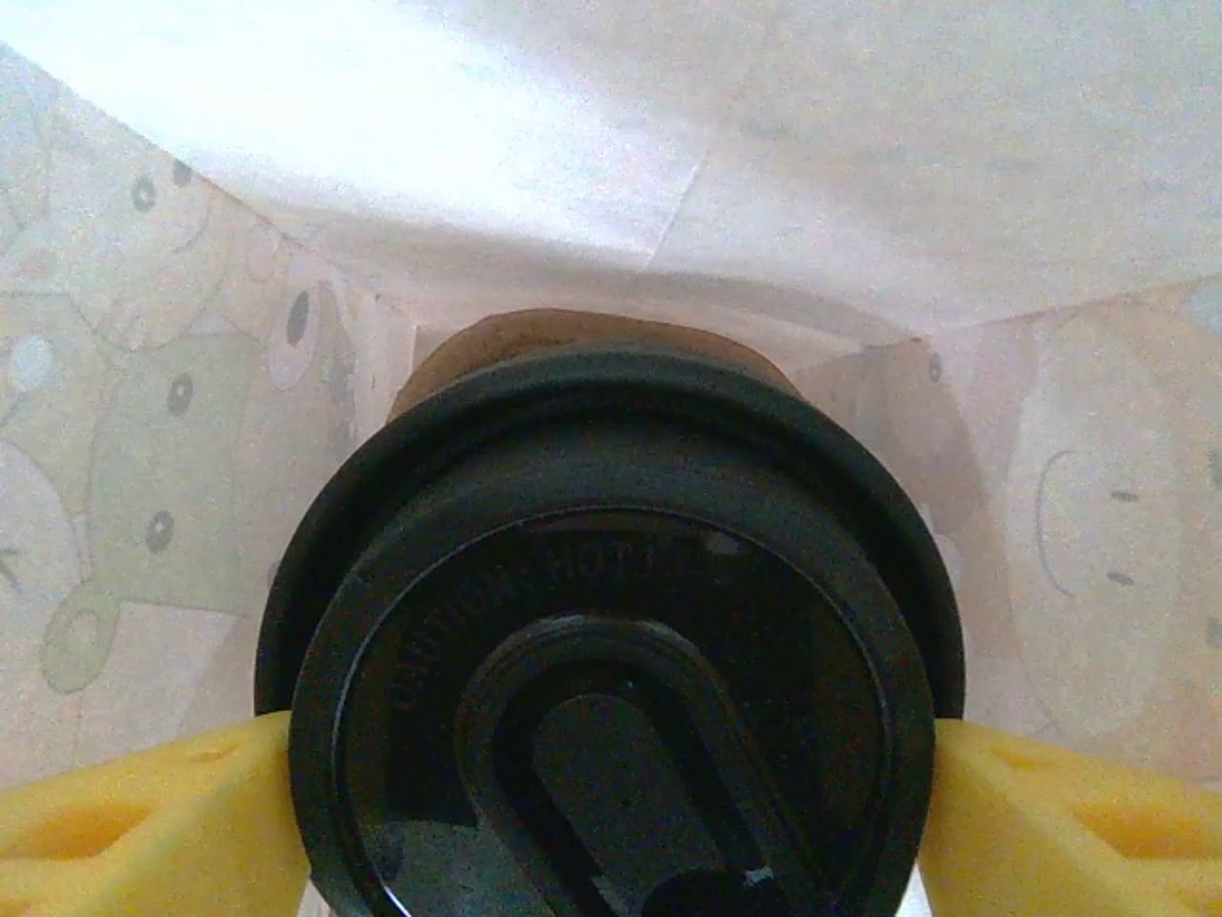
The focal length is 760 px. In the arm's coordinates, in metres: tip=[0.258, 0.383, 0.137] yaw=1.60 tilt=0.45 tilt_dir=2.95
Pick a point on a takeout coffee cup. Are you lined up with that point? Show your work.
Takeout coffee cup: pixel (611, 633)
Going straight down, the gripper lands at: (614, 750)
Gap right in the image: about -0.002 m
Gap up in the image: about 0.019 m
Image right, in the arm's axes = (cos(yaw), sin(yaw)) = (cos(1.60), sin(1.60)) = (-0.029, 1.000)
Image up, in the arm's axes = (-sin(yaw), cos(yaw)) = (-1.000, -0.029)
Move = gap right * image right + gap up * image up = -0.002 * (-0.029, 1.000) + 0.019 * (-1.000, -0.029) = (-0.019, -0.003) m
New position = tip + move = (0.258, 0.383) + (-0.019, -0.003) = (0.239, 0.380) m
Length of the move = sqrt((-0.019)^2 + (-0.003)^2) = 0.019 m
Lined up (within 0.02 m)? 0.019 < 0.02, so yes
